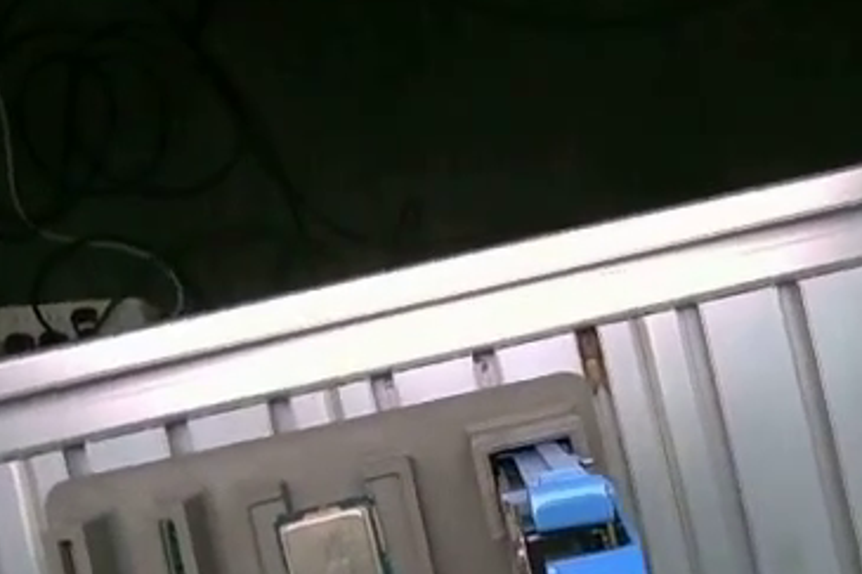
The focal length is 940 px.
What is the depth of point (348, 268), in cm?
116.5
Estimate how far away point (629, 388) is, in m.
0.35
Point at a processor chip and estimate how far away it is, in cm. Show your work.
Position in the image: (334, 558)
Edges: (288, 567), (380, 546)
Size in pixels = sqrt((380 - 288)^2 + (567 - 546)^2) = 94 px
Actual size ≈ 3.4 cm
Depth = focal length * actual size / size in pixels = 940 * 3.4 / 94 = 34.0 cm
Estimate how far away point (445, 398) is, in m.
0.35
